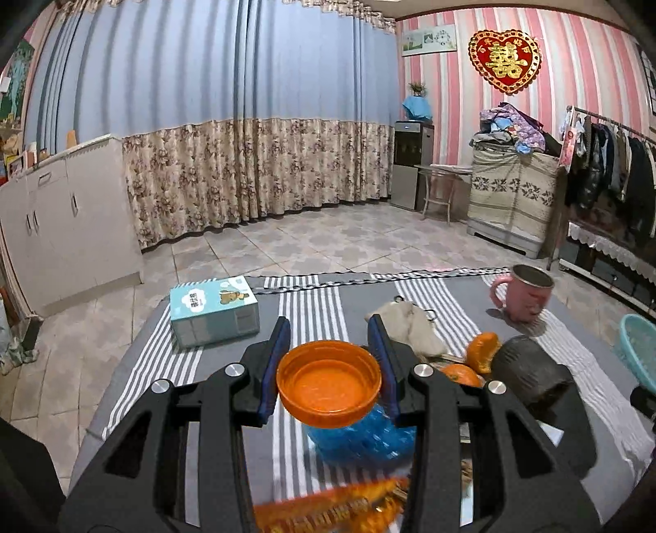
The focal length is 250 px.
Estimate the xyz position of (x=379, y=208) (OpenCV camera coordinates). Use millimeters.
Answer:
(581, -597, 2776)

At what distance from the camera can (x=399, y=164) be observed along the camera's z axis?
2701 millimetres

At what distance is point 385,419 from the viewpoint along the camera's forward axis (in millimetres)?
151

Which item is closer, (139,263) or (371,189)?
(139,263)

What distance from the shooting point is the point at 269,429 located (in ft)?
0.593

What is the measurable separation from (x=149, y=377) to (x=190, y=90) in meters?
2.133

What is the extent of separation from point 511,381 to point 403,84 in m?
3.408

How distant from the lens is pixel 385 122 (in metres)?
2.639

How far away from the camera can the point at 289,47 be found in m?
1.731

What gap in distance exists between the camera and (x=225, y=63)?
4.925 feet

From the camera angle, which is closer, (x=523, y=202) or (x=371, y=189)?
(x=523, y=202)

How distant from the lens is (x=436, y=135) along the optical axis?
2.466 m

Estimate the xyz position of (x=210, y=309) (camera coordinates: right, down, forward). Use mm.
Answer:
(-133, 55, 262)

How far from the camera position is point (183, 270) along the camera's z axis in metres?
1.449

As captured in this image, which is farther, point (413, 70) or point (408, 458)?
point (413, 70)

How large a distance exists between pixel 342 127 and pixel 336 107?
0.232 meters

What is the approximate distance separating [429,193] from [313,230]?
1378 mm

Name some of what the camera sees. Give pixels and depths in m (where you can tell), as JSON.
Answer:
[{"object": "pink mug", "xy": [527, 297], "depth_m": 0.271}, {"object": "beige cloth", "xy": [410, 328], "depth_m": 0.257}, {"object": "orange plastic lid", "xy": [328, 384], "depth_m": 0.083}, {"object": "light blue tissue box", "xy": [215, 310], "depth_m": 0.263}, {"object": "crumpled blue bag", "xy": [365, 435], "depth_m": 0.136}, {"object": "orange snack wrapper", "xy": [328, 513]}]
